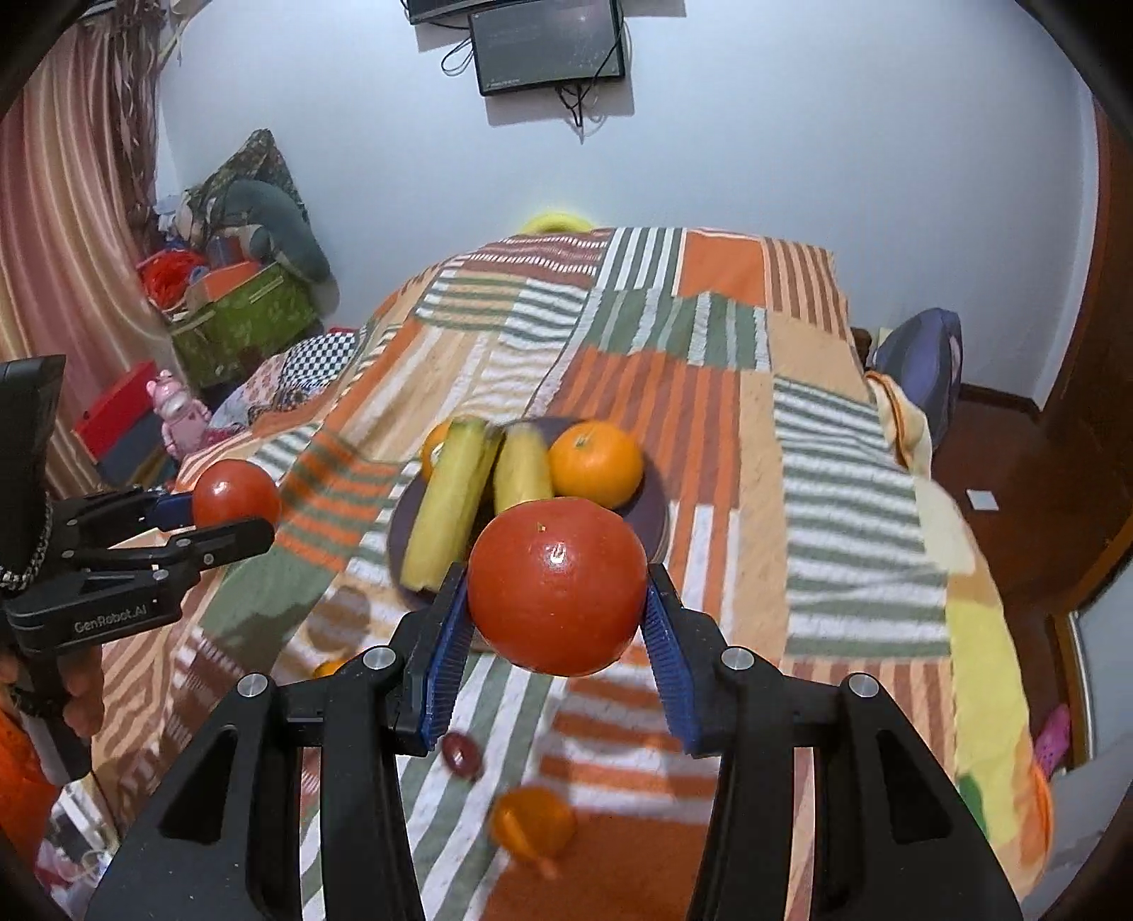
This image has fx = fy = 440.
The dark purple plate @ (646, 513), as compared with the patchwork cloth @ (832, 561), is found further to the left in the image.
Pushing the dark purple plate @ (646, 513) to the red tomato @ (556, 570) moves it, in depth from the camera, closer
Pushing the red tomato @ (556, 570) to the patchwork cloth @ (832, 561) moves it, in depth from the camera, farther
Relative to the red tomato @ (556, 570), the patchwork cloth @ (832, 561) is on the right in the image.
